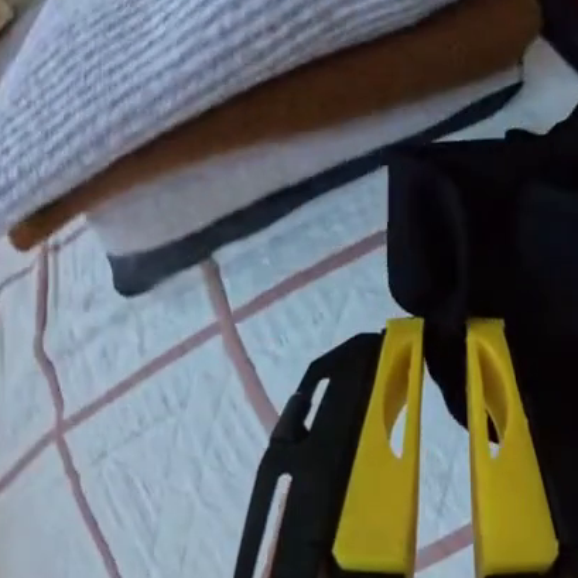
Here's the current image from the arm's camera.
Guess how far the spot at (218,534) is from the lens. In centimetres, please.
Approximately 28.0 cm
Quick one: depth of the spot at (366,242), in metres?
Approximately 0.316 m
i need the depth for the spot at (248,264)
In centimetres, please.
Approximately 35.2 cm
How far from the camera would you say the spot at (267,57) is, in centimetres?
Approximately 20.5 cm
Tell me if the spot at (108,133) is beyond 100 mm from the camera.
Yep
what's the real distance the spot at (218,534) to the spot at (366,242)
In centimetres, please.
Approximately 26.1 cm
